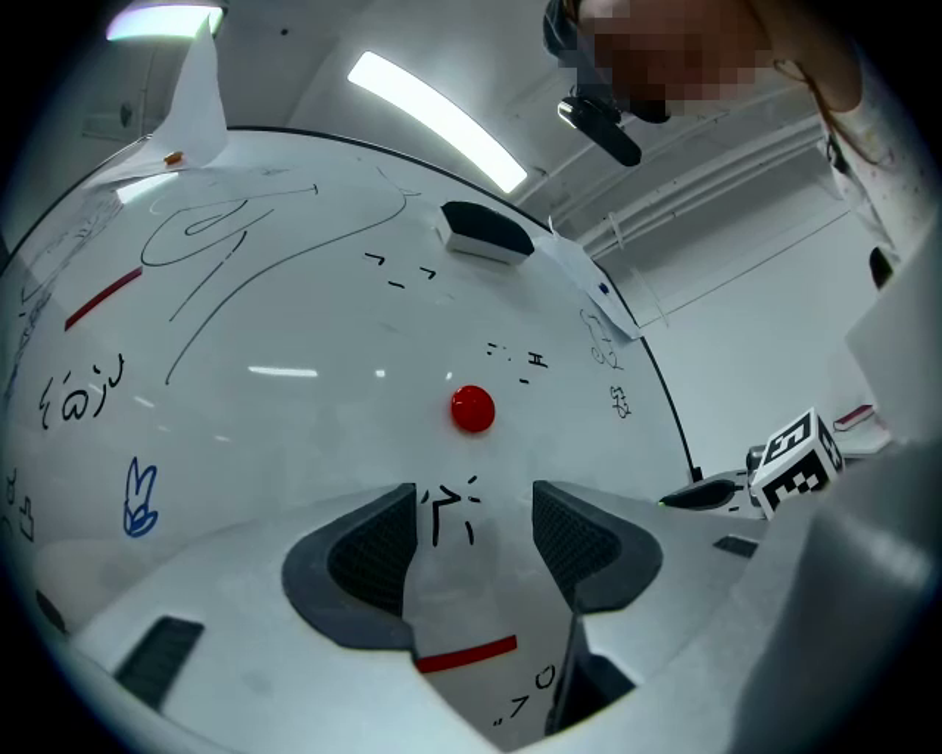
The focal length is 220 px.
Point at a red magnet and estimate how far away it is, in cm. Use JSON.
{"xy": [473, 411], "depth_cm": 13.4}
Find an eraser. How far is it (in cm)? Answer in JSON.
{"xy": [484, 230], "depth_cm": 21.0}
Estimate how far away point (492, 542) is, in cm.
10.9
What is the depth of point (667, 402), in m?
0.378
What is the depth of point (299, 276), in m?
0.119
